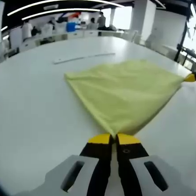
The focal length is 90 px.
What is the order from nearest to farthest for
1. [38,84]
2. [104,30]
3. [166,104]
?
[166,104]
[38,84]
[104,30]

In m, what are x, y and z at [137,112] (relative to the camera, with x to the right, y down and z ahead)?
(0.066, 0.025, 0.146)

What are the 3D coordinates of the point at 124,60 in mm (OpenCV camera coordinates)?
(108, -158, 360)

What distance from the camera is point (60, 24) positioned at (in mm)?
1545

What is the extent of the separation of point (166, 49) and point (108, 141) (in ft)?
7.611

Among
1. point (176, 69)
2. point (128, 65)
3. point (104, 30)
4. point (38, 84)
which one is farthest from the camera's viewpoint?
point (104, 30)

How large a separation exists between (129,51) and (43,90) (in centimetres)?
49.0

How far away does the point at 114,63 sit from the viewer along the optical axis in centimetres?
31.0

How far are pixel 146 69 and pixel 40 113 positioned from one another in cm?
32.4

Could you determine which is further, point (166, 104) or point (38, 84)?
point (38, 84)

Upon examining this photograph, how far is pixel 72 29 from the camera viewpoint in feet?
5.860

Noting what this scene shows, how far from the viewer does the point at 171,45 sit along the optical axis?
2.837 metres

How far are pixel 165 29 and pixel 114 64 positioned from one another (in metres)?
4.904

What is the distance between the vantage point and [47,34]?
149.0cm

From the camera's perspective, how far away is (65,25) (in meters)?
1.649

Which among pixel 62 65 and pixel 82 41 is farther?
pixel 82 41

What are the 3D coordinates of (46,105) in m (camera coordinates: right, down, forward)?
(-0.107, 0.015, 0.174)

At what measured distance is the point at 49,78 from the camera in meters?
0.244

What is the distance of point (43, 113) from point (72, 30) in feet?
7.792

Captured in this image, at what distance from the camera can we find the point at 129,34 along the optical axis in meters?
2.021

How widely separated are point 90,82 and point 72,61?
185 millimetres

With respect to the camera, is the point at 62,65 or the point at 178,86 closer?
the point at 178,86

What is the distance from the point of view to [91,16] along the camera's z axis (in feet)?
13.614
